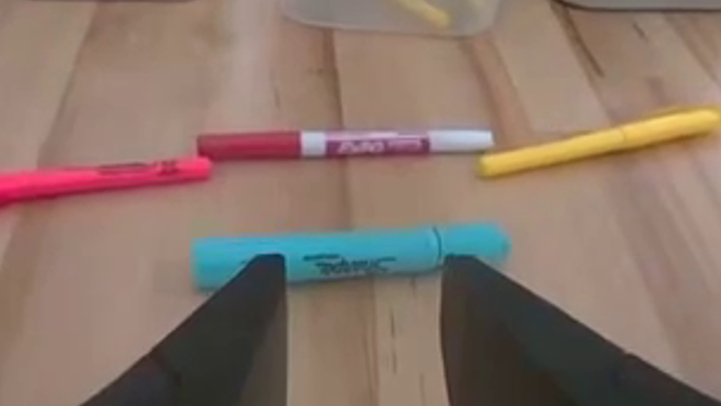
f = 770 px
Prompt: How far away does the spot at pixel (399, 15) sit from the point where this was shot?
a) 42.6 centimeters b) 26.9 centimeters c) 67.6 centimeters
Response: a)

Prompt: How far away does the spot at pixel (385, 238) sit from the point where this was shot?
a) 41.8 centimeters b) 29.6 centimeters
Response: b)

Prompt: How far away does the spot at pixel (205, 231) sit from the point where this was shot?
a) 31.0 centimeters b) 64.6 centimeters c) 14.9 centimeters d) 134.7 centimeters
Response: a)

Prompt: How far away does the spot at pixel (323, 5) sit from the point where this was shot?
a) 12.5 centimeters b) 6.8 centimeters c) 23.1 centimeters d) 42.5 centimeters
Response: d)

